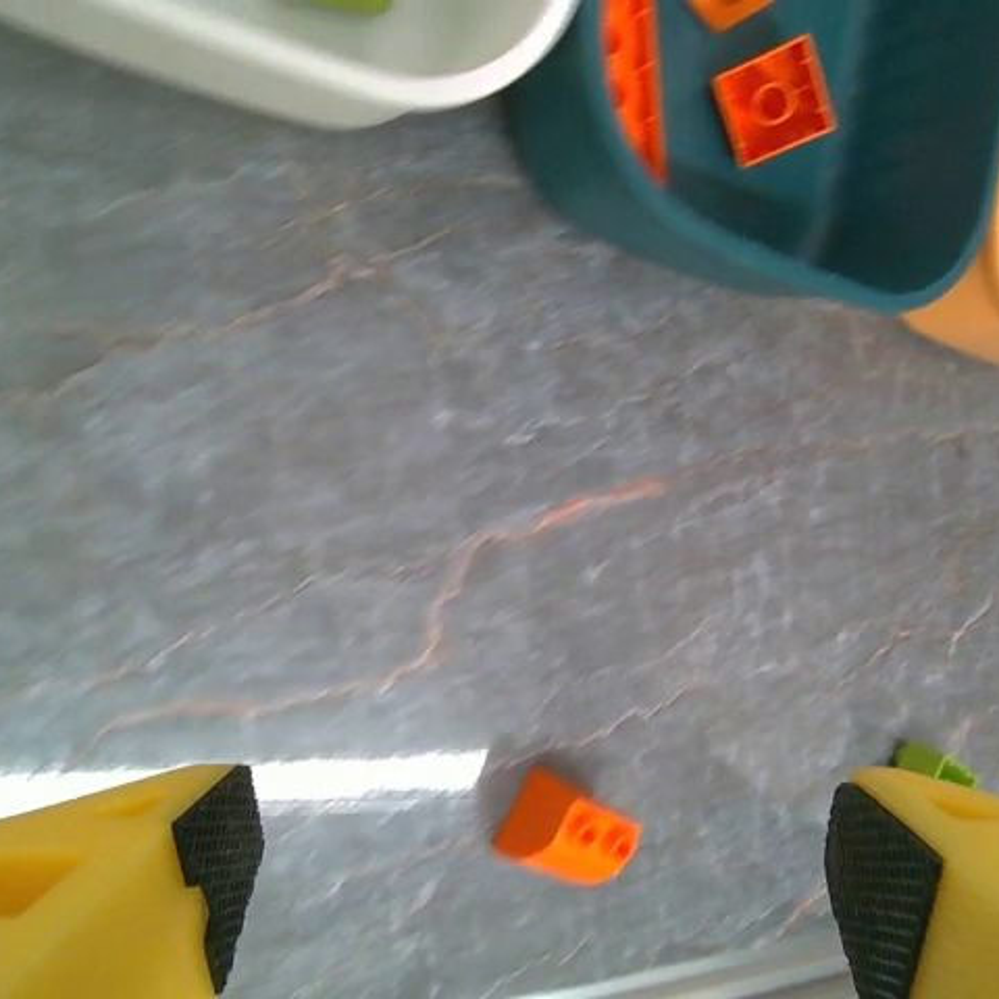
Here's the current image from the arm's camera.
<question>The orange brick at pixel 773,98 width, in millimetres? Number only.</question>
<answer>35</answer>
